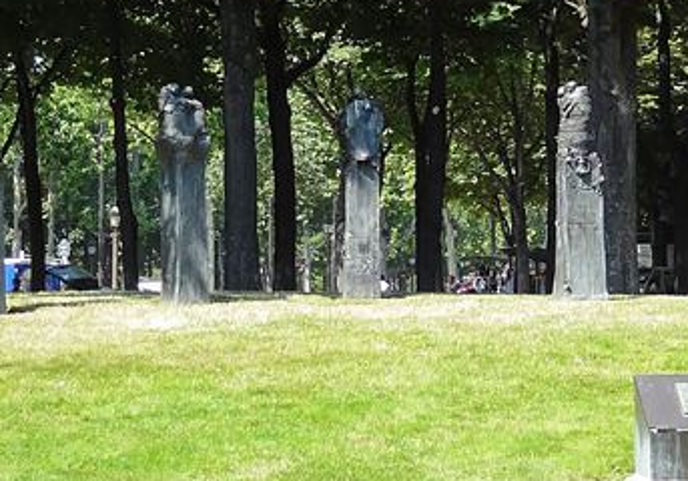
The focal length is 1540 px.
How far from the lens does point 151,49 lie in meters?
35.3

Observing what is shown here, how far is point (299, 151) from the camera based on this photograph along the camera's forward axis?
206 ft

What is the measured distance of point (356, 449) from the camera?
1426 centimetres

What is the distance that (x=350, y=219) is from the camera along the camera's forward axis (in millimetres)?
23432

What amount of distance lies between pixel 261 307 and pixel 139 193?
48405 millimetres

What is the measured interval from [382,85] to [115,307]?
75.8 feet

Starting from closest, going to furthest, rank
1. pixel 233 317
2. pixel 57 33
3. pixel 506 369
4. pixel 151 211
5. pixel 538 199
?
pixel 506 369, pixel 233 317, pixel 57 33, pixel 538 199, pixel 151 211

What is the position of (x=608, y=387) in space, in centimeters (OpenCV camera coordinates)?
(285, 159, 1647)

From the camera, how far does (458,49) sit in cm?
3472

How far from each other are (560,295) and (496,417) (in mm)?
8364

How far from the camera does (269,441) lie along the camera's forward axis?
14.4 meters

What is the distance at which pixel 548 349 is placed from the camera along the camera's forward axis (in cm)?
1824

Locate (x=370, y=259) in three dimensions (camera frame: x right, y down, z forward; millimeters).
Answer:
(405, 294, 23892)

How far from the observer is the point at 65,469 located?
1332 cm

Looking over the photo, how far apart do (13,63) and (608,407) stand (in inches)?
972

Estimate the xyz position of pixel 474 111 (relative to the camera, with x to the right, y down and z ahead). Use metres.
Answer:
(3.90, -3.88, 46.03)

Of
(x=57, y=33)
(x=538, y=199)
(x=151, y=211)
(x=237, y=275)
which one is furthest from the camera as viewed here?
(x=151, y=211)

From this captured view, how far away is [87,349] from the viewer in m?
17.7

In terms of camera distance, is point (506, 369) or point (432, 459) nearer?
point (432, 459)

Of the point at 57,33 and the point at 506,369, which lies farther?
the point at 57,33

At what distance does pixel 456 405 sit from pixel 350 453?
2.02 metres

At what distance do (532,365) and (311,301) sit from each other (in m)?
5.98
